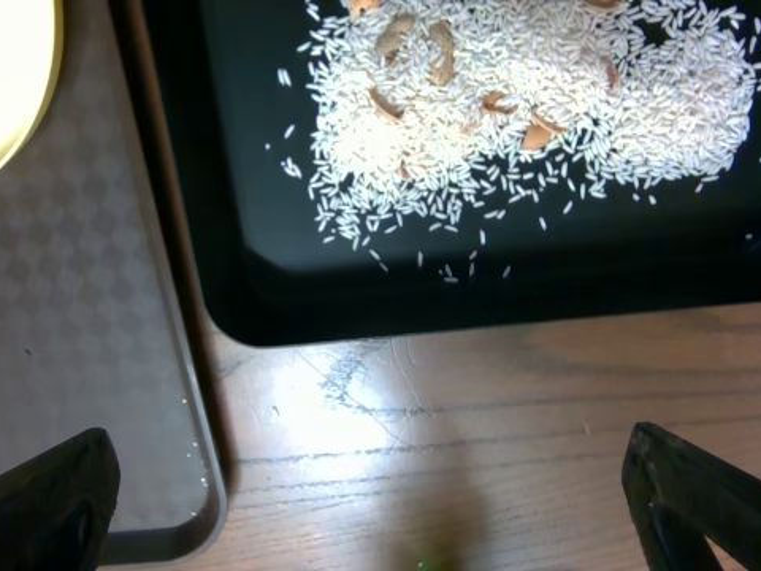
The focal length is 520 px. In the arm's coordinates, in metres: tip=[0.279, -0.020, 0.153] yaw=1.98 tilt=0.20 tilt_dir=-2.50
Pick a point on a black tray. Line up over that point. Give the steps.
Black tray: pixel (757, 240)
Where the gripper would land: (376, 275)
Offset right in the picture ≈ 0.178 m
Offset up in the picture ≈ 0.020 m
Picture right, in the arm's axes = (cos(yaw), sin(yaw)) = (cos(1.98), sin(1.98)) = (-0.398, 0.917)
Picture up, in the arm's axes = (-sin(yaw), cos(yaw)) = (-0.917, -0.398)
Move = offset right * picture right + offset up * picture up = 0.178 * (-0.398, 0.917) + 0.020 * (-0.917, -0.398) = (-0.089, 0.155) m
Target = tip + move = (0.279, -0.020) + (-0.089, 0.155) = (0.190, 0.135) m
Distance to move = sqrt((-0.089)^2 + 0.155^2) = 0.179 m
Lined up before moving (within 0.02 m)? 0.179 >= 0.02, so no
